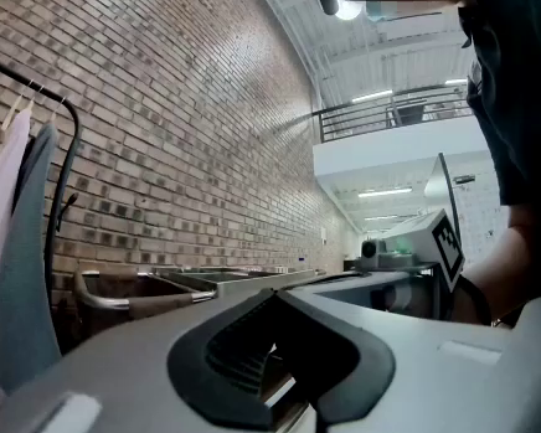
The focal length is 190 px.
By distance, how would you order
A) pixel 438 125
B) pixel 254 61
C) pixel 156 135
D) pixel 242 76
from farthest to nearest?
pixel 438 125, pixel 254 61, pixel 242 76, pixel 156 135

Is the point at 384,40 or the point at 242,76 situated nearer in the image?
the point at 242,76

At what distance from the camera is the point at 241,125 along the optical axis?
1.416m

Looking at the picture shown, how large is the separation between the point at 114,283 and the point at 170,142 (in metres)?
0.713

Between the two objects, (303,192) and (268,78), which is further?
(303,192)

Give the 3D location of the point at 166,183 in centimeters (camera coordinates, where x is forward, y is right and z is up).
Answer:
(85.1, -51.4, 16.0)

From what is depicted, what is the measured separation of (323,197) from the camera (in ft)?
11.545

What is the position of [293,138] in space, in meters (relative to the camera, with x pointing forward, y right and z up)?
(2.416, 0.315, 1.068)

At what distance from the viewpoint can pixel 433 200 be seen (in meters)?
1.426

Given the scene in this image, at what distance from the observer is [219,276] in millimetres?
745

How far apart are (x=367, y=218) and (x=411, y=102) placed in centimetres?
351.9

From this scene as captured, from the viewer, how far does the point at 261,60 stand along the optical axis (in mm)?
1790

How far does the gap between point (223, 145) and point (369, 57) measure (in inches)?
187.77

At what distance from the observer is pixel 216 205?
1148mm

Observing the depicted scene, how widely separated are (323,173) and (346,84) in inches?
122.21

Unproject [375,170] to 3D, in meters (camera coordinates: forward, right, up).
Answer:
(2.799, 1.735, 0.740)

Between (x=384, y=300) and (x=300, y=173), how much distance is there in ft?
8.299

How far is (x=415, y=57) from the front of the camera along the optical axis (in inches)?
116.54

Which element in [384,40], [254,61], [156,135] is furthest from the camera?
[384,40]

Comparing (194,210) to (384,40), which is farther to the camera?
(384,40)

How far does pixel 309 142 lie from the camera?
121.41 inches

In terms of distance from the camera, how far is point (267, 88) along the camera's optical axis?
187.3 centimetres

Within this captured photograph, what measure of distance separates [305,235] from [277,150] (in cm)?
120.0
